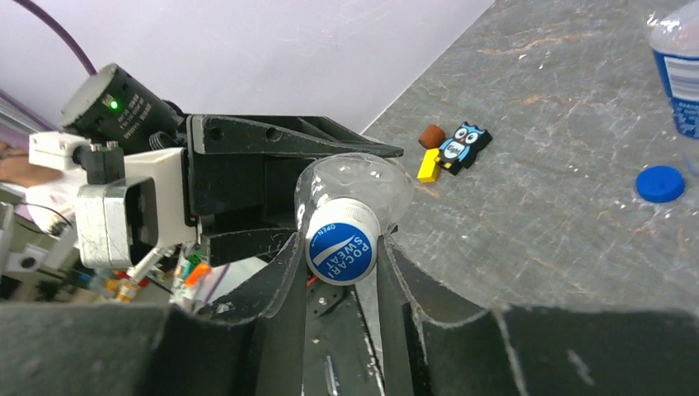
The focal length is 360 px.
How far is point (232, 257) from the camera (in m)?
0.221
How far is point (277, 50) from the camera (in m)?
0.677
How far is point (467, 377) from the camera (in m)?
0.042
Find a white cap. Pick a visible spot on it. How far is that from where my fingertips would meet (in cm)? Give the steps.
Where the fingertips would meet: pixel (343, 239), depth ≈ 15.0 cm
White cap: pixel (343, 234), depth ≈ 13.1 cm
Forward = object depth − fingertip depth = 13.1 − 15.0 = -1.9 cm
Right of the fingertips ≈ 0.0 cm
Down from the fingertips ≈ -0.4 cm
Total distance = √(forward² + right² + down²) = √((-1.9)² + 0.0² + (-0.4)²) = 1.9 cm
